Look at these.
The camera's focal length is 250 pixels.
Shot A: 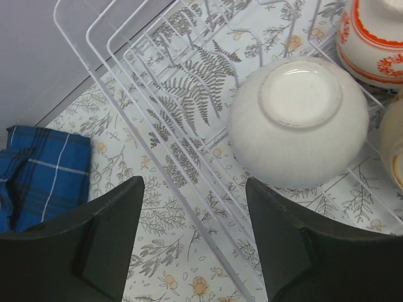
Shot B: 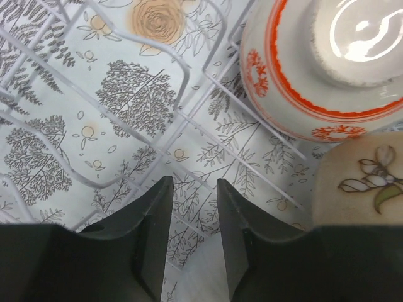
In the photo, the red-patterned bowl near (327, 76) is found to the right of the gripper.
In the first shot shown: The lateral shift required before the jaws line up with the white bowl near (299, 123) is 2.9 in right.
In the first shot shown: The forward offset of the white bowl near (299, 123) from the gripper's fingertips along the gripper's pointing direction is 1.7 in.
